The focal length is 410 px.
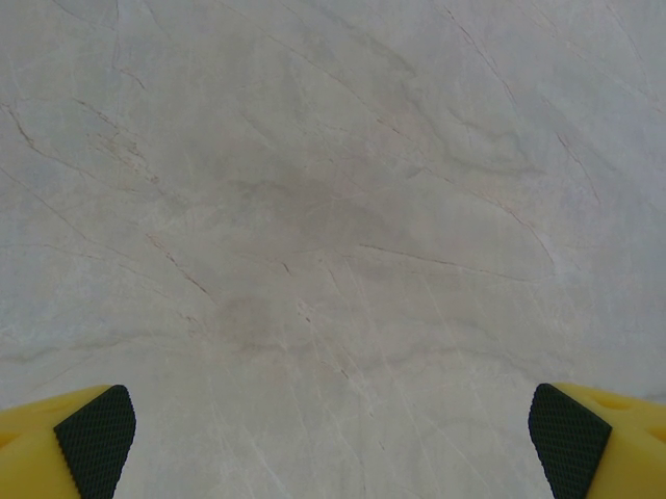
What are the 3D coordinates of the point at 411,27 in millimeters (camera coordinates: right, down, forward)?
(51, -134, 243)

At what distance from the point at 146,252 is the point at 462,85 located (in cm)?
20.1

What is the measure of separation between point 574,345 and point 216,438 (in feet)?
0.654

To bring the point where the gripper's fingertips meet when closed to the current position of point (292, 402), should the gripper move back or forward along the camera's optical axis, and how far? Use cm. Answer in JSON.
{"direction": "forward", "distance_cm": 10.2}

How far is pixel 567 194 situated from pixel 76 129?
27.3cm

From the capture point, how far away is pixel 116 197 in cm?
19.3

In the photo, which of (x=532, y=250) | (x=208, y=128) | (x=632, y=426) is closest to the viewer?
(x=632, y=426)

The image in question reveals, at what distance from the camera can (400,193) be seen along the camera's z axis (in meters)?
0.223

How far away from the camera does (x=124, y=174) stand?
19.5 cm

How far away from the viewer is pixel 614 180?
0.255m

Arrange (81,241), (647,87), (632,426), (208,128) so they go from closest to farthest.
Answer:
(632,426) → (81,241) → (208,128) → (647,87)

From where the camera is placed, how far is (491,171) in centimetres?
23.8

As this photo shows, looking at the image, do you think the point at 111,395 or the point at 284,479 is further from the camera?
the point at 284,479

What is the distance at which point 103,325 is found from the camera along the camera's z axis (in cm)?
18.3

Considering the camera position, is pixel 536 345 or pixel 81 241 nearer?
pixel 81 241

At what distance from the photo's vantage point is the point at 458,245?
226 millimetres

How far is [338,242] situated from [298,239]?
2.1 centimetres

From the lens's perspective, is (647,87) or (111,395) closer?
(111,395)

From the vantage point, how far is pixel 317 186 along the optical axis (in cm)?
21.4

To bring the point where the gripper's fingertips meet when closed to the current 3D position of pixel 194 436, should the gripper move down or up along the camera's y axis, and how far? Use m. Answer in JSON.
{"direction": "down", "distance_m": 0.049}

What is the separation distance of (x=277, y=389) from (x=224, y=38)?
18.3 centimetres

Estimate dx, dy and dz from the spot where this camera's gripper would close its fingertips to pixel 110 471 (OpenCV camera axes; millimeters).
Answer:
(-46, 11, -8)

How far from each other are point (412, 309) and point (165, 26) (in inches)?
7.72

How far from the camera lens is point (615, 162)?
258 mm

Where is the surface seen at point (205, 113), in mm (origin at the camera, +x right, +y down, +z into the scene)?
(-62, -70, 208)

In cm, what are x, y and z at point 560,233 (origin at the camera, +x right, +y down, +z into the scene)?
(13.9, -1.0, 24.1)

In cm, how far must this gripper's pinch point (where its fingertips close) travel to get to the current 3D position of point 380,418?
12.2
